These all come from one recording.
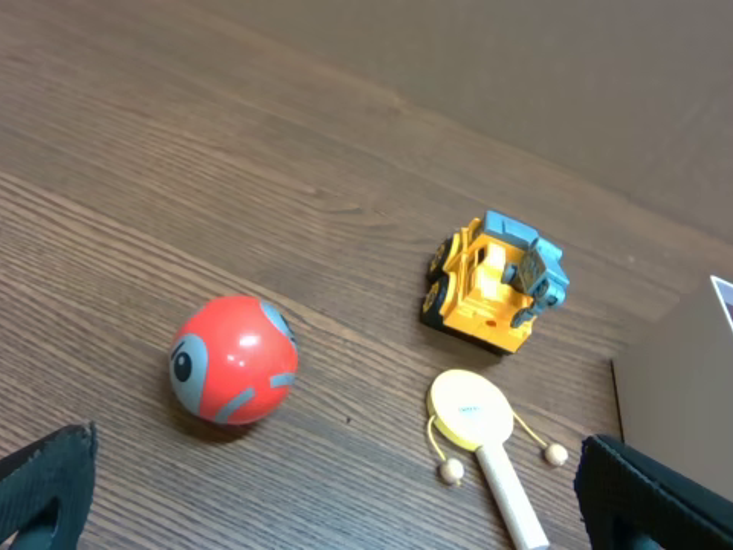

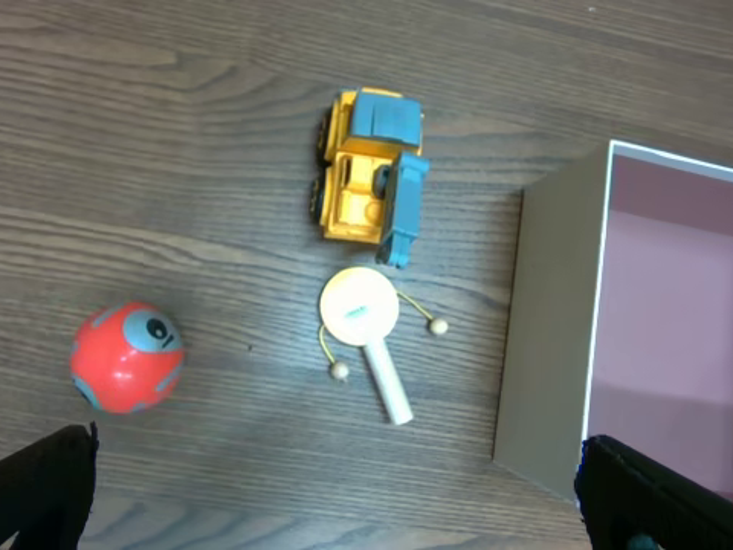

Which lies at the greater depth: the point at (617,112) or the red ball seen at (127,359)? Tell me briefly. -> Probably the point at (617,112).
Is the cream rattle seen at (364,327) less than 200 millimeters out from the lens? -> No
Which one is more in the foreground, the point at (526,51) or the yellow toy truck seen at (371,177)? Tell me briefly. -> the yellow toy truck seen at (371,177)
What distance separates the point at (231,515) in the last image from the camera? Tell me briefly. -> Looks like 296 millimeters.
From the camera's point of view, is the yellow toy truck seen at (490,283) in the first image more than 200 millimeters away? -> Yes
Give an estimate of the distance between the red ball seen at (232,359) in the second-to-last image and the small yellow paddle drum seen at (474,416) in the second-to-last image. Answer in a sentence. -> My estimate is 147 millimeters.
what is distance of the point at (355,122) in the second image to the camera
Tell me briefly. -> Roughly 274 millimeters from the viewpoint.
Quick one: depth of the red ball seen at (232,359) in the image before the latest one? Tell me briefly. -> 204 millimeters or so.
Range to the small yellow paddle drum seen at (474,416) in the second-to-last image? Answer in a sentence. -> That's 282 millimeters.
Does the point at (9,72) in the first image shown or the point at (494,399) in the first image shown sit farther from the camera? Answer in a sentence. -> That would be the point at (9,72) in the first image shown.
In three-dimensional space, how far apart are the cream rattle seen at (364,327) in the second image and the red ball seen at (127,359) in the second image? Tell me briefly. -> 140 millimeters or so.
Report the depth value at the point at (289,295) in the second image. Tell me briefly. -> About 320 millimeters from the camera.
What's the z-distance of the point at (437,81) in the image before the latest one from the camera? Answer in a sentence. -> The camera is 562 millimeters from the point at (437,81) in the image before the latest one.
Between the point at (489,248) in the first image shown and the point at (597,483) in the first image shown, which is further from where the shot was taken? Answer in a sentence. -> The point at (489,248) in the first image shown sits farther back.
